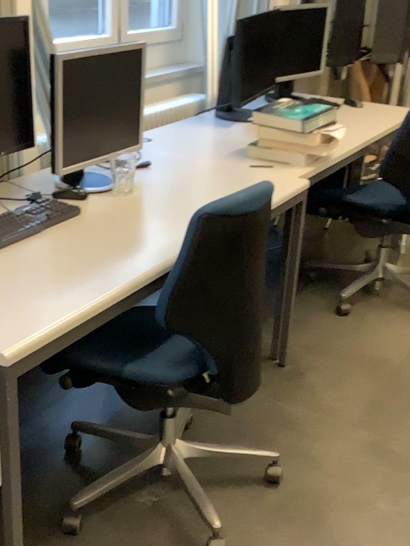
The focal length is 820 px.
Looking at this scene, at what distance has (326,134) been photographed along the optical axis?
11.2ft

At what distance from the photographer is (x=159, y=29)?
4680mm

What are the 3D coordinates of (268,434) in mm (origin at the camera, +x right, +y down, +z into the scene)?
(210, 533, 2702)

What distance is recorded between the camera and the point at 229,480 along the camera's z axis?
7.93 ft

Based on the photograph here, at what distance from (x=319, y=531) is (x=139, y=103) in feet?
5.41

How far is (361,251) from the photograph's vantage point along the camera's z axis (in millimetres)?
4257

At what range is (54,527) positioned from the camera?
218cm

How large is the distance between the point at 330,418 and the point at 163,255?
106 cm

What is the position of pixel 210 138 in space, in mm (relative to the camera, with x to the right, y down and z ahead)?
(20, -541, 3363)

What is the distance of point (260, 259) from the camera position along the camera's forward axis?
206 cm

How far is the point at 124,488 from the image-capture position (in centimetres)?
237

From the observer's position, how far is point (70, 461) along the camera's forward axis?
238cm

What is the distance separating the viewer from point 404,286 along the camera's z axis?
3.94 metres

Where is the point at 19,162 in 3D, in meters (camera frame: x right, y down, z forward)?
(-0.60, -0.36, 2.67)
